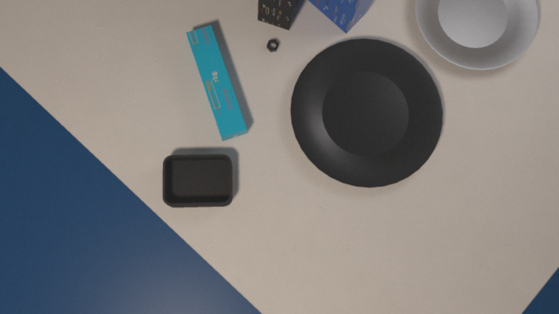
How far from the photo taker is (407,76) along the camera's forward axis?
1021 millimetres

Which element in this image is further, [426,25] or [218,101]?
[426,25]

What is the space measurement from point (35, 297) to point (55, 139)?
444 mm

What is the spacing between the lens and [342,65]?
102.0 cm

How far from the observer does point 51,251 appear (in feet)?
5.233

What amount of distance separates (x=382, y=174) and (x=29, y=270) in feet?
3.578

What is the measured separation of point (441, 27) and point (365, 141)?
25.8cm

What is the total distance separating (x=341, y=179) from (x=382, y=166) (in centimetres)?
7.7

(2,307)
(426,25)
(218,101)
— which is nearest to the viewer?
(218,101)

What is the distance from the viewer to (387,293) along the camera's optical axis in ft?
3.166

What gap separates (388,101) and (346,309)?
0.368m

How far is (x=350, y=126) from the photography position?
1007 mm

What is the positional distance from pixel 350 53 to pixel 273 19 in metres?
0.149

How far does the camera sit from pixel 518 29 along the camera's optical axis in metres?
1.046

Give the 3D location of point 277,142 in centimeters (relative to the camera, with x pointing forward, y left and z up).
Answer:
(100.0, 0.3, 2.4)

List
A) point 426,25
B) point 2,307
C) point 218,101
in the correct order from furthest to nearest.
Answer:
point 2,307 → point 426,25 → point 218,101

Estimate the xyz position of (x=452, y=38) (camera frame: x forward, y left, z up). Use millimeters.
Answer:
(1045, -314, 215)

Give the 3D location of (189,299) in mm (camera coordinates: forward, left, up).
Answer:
(1591, 250, -395)

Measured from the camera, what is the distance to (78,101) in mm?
995

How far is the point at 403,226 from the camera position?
0.986 m

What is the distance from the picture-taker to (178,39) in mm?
1024
